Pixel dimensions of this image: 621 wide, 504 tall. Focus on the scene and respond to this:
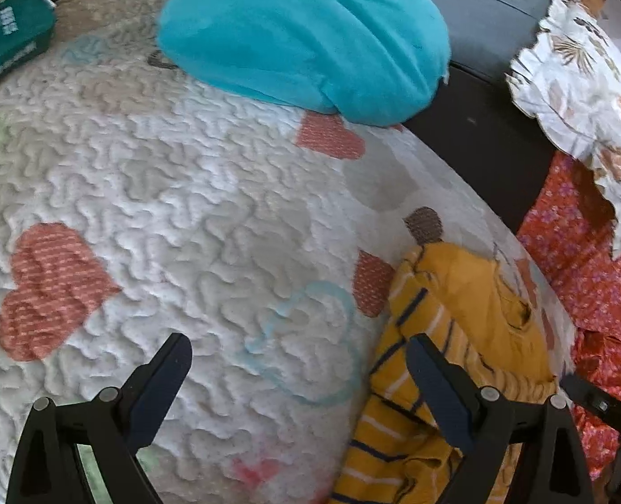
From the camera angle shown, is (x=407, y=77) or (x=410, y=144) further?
(x=410, y=144)

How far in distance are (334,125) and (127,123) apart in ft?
0.776

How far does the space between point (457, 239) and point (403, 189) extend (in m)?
0.104

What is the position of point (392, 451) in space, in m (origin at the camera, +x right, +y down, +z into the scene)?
(0.062, 0.147, 0.157)

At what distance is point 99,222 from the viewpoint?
0.470ft

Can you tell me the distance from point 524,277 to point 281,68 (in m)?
0.536

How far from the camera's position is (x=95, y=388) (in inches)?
4.00

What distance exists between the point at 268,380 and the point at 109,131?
0.233m

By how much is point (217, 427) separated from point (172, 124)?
24.1cm

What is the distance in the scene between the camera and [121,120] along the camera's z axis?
17.9cm

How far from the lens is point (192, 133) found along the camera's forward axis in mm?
213

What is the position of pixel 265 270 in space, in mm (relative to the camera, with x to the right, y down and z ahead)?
(-32, 13, 193)

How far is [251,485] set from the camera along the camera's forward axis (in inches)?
4.51

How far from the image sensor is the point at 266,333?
171 millimetres

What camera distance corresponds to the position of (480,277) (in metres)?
0.296

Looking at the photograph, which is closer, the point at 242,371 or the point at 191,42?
the point at 242,371

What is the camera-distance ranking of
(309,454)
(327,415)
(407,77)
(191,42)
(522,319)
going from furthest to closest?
(522,319) > (407,77) > (191,42) > (327,415) > (309,454)

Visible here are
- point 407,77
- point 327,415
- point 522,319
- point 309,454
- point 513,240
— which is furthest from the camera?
point 513,240

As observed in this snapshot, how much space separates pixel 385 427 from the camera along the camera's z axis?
0.166m

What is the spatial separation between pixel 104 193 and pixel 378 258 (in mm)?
238

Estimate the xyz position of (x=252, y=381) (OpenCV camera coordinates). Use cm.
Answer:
(-3.5, 7.9, 15.1)

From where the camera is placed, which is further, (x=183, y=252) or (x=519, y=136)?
(x=519, y=136)

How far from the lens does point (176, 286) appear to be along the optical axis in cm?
15.6
